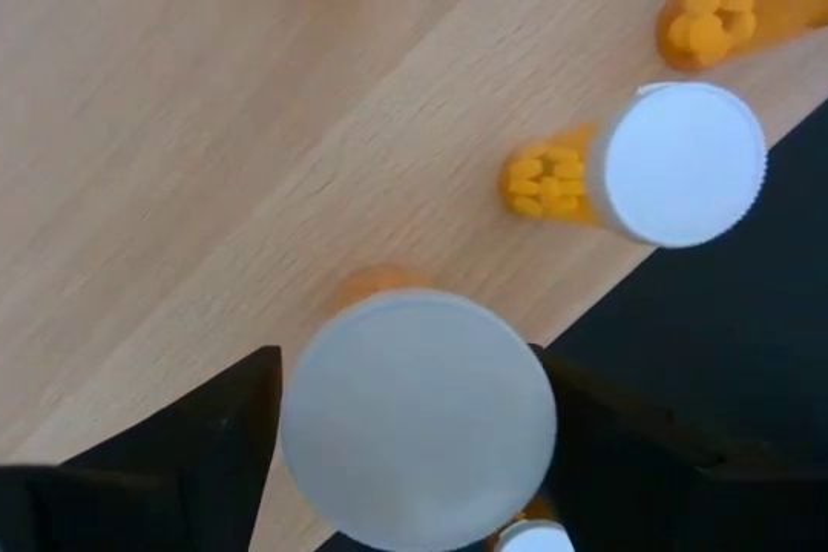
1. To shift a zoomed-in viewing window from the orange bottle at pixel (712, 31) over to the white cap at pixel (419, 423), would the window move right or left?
left
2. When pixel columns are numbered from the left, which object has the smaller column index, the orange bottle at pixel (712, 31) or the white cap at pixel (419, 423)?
the white cap
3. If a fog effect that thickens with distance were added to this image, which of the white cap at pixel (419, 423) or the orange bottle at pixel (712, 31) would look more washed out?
the orange bottle
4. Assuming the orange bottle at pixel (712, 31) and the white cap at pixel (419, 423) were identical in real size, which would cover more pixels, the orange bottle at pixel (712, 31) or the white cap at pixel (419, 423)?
the white cap
